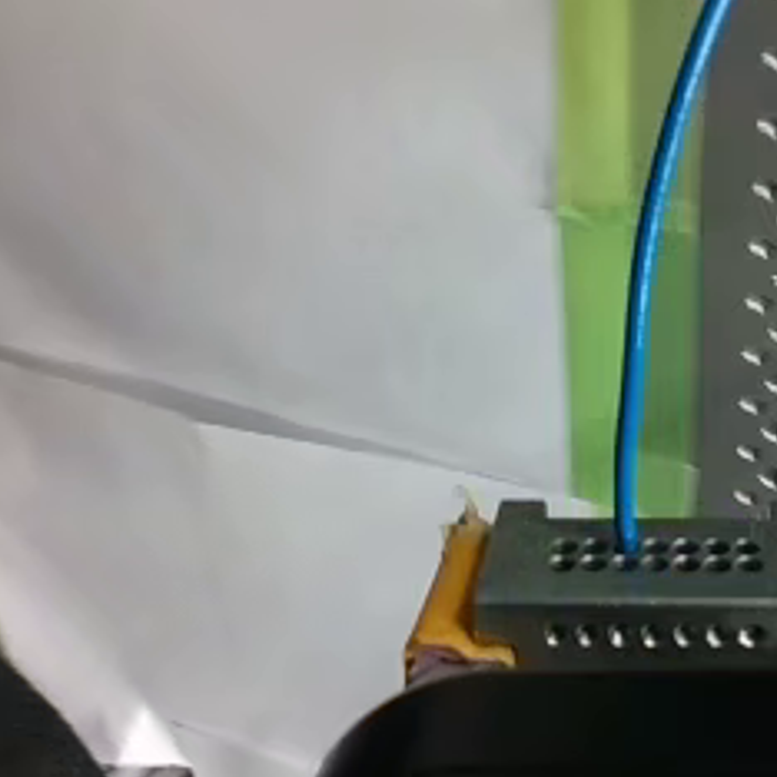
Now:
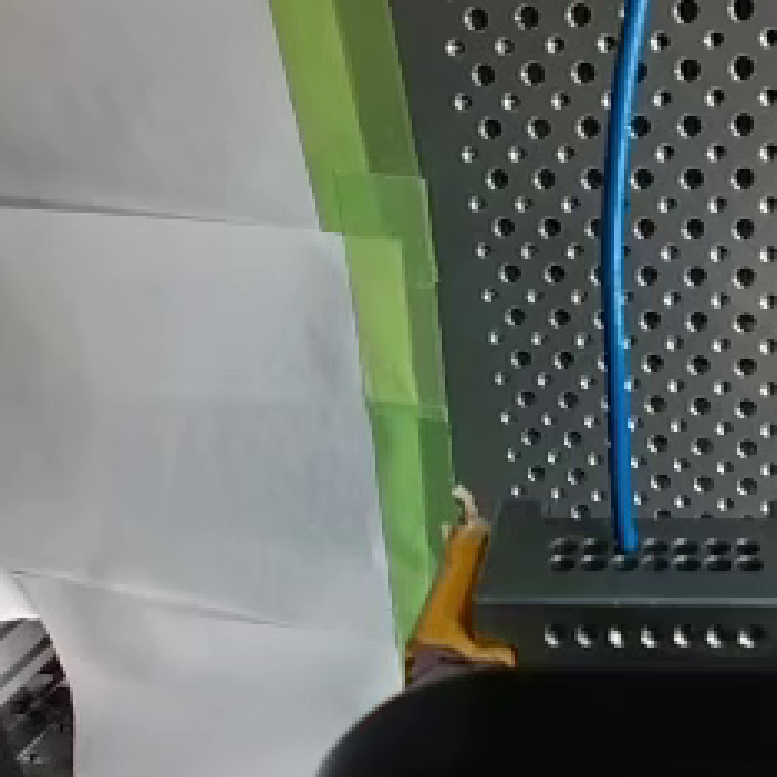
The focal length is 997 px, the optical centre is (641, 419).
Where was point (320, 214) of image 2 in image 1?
[568, 480]
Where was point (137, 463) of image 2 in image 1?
[322, 657]
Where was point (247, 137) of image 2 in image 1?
[504, 400]
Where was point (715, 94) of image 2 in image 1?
out of view
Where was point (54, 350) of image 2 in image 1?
[257, 549]
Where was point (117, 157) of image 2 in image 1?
[360, 394]
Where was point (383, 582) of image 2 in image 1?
out of view
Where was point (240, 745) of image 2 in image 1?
out of view
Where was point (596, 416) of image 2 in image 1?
out of view
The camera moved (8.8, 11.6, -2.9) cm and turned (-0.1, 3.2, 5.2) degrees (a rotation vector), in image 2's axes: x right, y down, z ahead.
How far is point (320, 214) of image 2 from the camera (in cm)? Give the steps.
In image 1: (568, 480)
Lens distortion: small
With the camera's turn undone = (568, 480) rotated by (0.1, -3.2, -5.2) degrees = (518, 488)
Shift in y = 488 - 214 = 274 px
Pixels from centre = 488 - 419 = 69 px
Depth = (focal length × move down - pixels from centre × move ahead) / shift = (997 × 11.6 - 69 × (-2.9)) / 274 = (11565.2 - (-200.1)) / 274 = 11765.3 / 274 = 42.9 cm
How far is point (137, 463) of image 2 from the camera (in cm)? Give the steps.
In image 1: (322, 657)
Lens distortion: small
With the camera's turn undone = (322, 657) rotated by (0.1, -3.2, -5.2) degrees = (283, 691)
Shift in y = 691 - 463 = 228 px
Pixels from centre = 691 - 419 = 272 px
Depth = (focal length × move down - pixels from centre × move ahead) / shift = (997 × 11.6 - 272 × (-2.9)) / 228 = (11565.2 - (-788.8)) / 228 = 12354 / 228 = 54.2 cm
